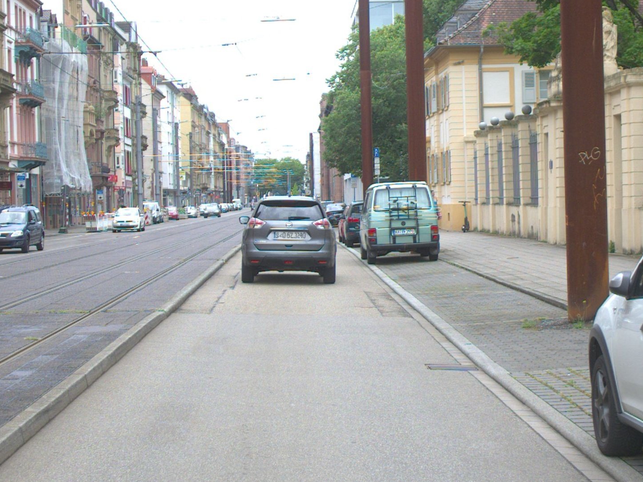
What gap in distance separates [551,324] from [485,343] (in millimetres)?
1913

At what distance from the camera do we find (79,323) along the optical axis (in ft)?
59.5

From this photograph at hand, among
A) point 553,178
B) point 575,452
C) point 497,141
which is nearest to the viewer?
point 575,452

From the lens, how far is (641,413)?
8.60 m

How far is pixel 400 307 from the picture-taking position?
2313cm

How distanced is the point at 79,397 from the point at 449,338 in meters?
7.48

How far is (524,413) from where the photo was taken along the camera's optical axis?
11.8 meters

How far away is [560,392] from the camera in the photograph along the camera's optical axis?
12741 mm

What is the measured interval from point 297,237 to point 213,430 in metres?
17.8

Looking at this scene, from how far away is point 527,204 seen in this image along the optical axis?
5118cm

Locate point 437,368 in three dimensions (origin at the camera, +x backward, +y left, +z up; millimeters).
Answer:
(-15221, -1153, -1258)

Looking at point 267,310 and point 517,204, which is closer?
point 267,310

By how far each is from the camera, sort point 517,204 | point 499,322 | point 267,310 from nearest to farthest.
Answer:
point 499,322 < point 267,310 < point 517,204

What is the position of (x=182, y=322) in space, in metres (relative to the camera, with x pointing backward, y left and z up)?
(-19.31, 1.75, -1.03)

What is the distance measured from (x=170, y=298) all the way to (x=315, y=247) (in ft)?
20.3

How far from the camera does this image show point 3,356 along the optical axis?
14294 mm

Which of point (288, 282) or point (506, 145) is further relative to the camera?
point (506, 145)

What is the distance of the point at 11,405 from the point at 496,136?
49939mm

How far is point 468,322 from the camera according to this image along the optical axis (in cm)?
1973

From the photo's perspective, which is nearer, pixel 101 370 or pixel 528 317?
pixel 101 370

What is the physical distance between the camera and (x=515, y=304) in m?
22.5

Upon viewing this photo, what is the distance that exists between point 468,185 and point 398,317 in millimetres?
42887

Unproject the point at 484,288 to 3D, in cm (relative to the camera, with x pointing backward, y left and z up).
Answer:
(-2611, -277, -81)
